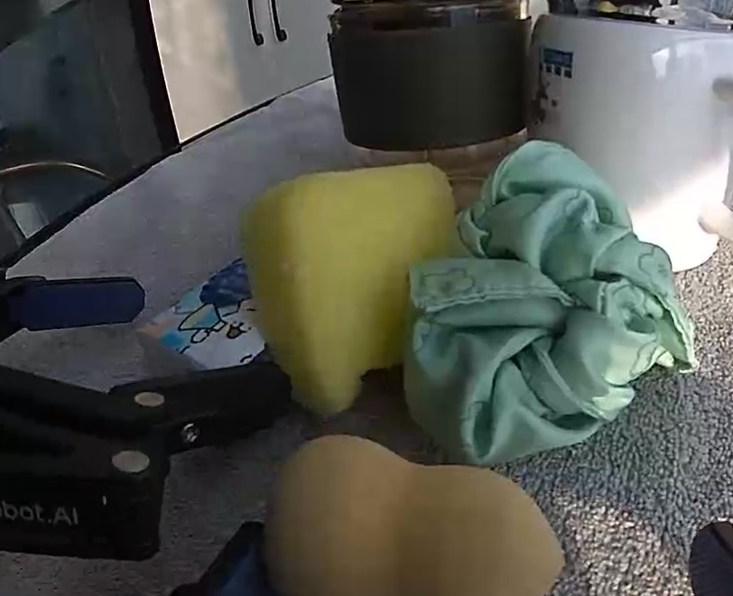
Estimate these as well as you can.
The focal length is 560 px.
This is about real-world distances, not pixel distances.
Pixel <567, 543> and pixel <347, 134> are 7.7 inches apart.
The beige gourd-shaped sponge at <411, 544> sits 3.5 inches from the camera.
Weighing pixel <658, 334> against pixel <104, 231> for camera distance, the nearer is pixel <658, 334>.
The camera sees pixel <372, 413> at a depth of 6.3 inches.
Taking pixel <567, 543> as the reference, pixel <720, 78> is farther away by 1.4 inches.
